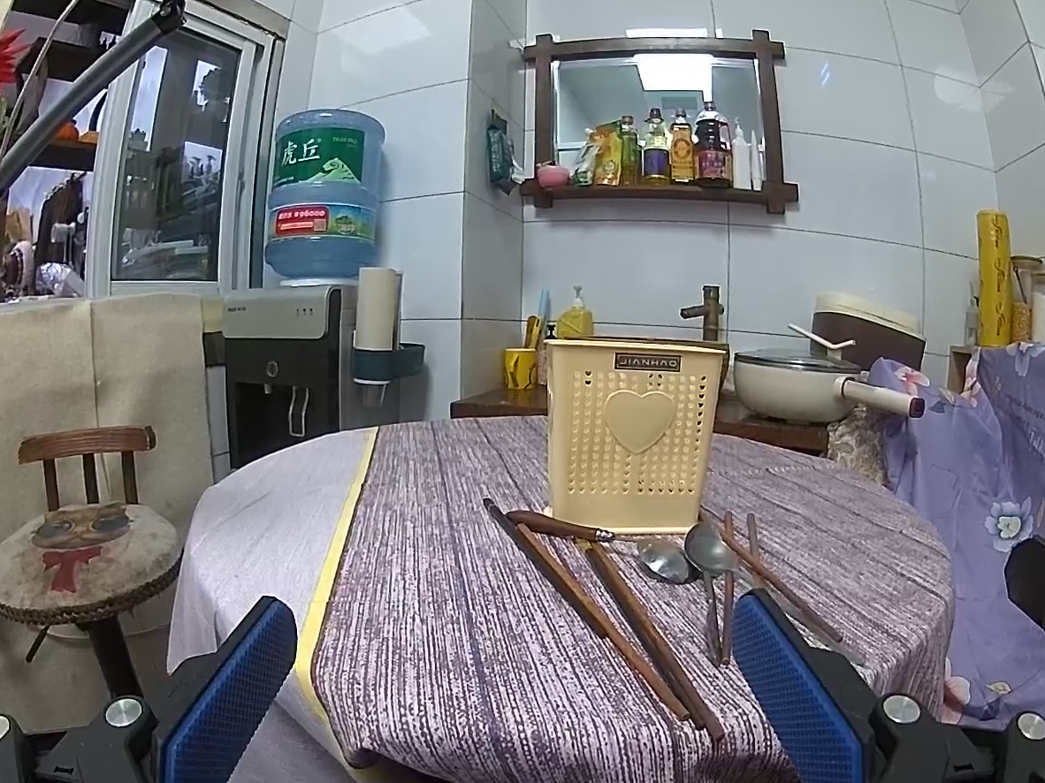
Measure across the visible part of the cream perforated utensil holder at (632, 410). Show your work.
True span ~ 13.3 cm
Opposite edges: (549, 431), (710, 441)
Span in the image = sqrt((710 - 549)**2 + (441 - 431)**2) = 161 px
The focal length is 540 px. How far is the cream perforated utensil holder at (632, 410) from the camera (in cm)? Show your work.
Distance = focal length * true span / span in the image = 540 * 13.3 / 161 = 44.6 cm
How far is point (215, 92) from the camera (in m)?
0.982
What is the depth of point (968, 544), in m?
0.742
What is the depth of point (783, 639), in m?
0.087
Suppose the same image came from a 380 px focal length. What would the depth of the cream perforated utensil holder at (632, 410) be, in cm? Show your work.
Distance = focal length * true span / span in the image = 380 * 13.3 / 161 = 31.4 cm
